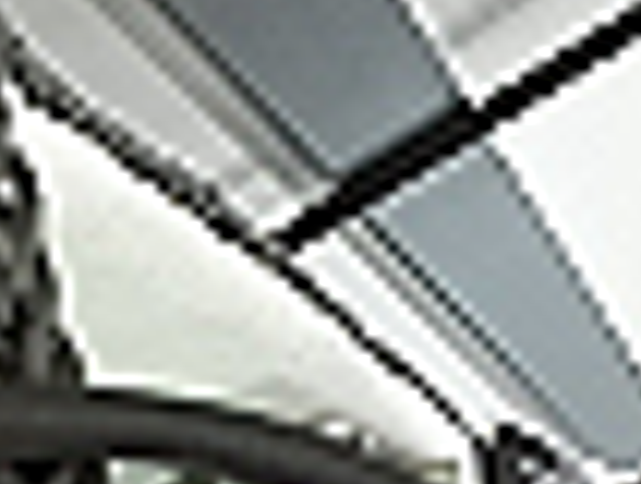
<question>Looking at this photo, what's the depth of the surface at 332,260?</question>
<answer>Around 1.031 meters.</answer>
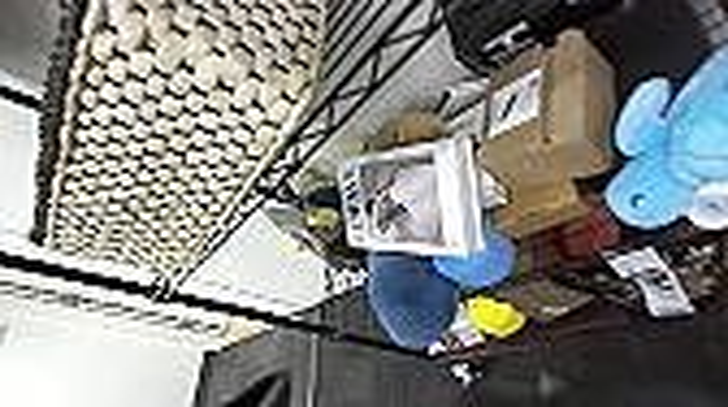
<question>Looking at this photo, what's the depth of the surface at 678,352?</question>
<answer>Around 0.844 meters.</answer>
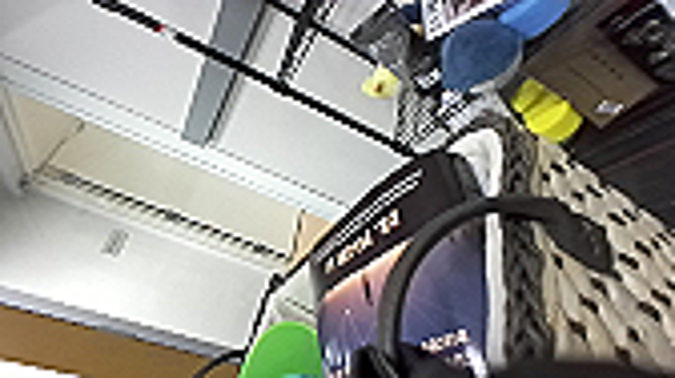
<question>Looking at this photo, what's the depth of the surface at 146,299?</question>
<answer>Around 2.733 meters.</answer>
